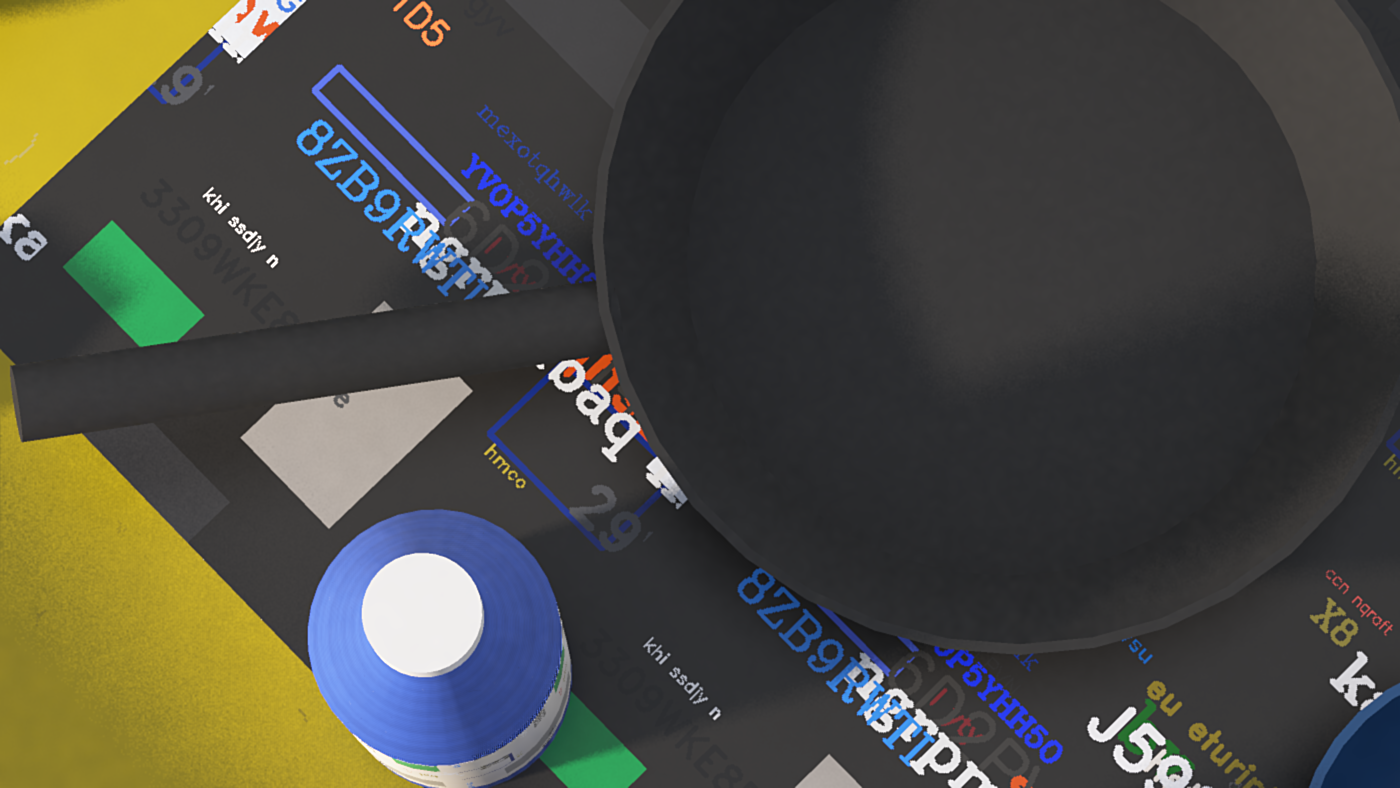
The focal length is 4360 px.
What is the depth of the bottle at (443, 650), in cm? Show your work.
Real size ≈ 6.5 cm
Edges: (352, 733), (538, 565)
Apparent size = √((538 - 352)² + (733 - 565)²) = 251 px
Distance = focal length × real size / apparent size = 4360 × 6.5 / 251 = 112.9 cm
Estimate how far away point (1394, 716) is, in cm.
124.5
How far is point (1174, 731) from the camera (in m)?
1.270
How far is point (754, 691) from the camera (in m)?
1.271
